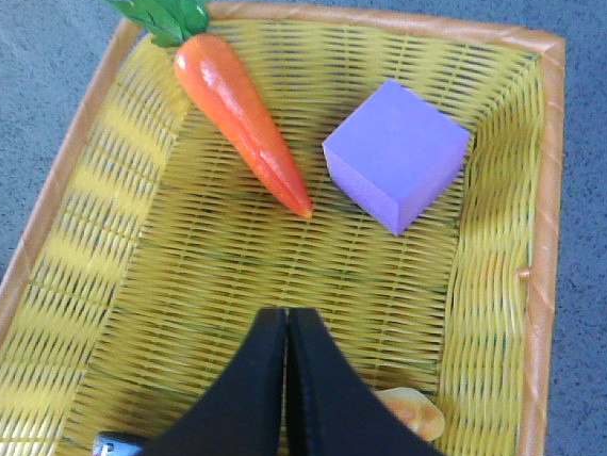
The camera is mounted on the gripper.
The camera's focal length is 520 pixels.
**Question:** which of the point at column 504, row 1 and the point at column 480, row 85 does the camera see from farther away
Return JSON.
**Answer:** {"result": "point at column 504, row 1"}

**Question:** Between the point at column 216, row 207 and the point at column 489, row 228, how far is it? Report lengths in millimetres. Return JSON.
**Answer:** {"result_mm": 181}

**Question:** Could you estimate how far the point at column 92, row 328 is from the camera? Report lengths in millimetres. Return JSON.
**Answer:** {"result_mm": 337}

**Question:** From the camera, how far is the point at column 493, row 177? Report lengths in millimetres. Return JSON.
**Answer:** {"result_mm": 329}

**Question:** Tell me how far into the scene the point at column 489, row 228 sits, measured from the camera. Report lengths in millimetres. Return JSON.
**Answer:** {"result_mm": 319}

